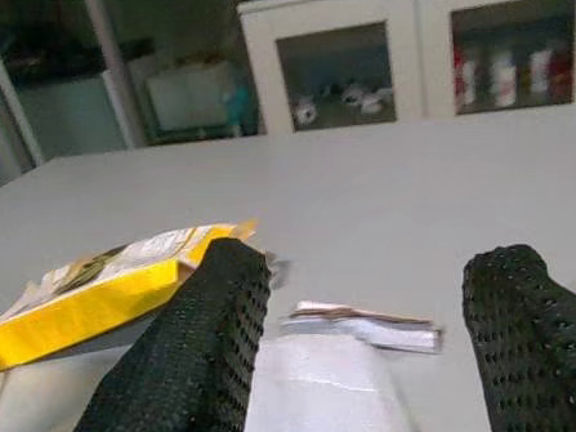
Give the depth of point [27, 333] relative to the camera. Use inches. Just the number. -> 15.1
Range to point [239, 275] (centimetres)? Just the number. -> 8.7
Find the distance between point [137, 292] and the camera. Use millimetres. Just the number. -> 363
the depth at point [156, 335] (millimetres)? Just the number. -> 70
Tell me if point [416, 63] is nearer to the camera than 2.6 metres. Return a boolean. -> True
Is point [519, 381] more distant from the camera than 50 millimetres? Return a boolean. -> True
